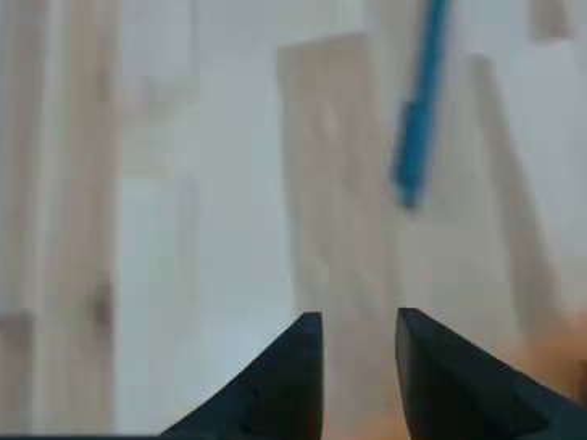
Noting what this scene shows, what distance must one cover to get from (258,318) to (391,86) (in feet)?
0.406

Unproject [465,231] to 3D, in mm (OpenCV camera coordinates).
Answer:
(73, 5, 219)

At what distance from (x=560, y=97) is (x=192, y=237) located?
0.177m

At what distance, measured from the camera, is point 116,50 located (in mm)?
294

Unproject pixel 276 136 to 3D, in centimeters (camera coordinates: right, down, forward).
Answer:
(-0.8, -4.0, 25.4)

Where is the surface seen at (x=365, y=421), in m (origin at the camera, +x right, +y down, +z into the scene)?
(0.029, 0.082, 0.208)

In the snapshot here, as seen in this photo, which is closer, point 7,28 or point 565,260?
point 565,260

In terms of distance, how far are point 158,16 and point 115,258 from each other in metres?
0.136

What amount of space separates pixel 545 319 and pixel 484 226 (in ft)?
0.146

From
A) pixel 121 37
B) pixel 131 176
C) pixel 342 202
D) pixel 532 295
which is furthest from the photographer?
pixel 121 37

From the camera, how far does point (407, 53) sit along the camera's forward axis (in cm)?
24.9

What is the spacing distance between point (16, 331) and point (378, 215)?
0.614 ft

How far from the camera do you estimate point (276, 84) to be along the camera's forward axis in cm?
26.2

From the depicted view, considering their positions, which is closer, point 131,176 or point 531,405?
point 531,405

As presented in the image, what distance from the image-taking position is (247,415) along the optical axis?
0.062 meters

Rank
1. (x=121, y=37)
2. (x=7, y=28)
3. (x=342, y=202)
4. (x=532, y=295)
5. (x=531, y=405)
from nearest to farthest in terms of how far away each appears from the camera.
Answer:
(x=531, y=405), (x=532, y=295), (x=342, y=202), (x=121, y=37), (x=7, y=28)

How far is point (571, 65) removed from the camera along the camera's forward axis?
0.227 metres

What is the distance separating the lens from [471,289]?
0.212 meters

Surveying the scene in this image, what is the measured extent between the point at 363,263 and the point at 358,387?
0.052 m

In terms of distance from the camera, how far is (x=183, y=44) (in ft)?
0.930

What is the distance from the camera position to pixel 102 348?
24.7 centimetres

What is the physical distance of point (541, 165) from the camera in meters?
0.219
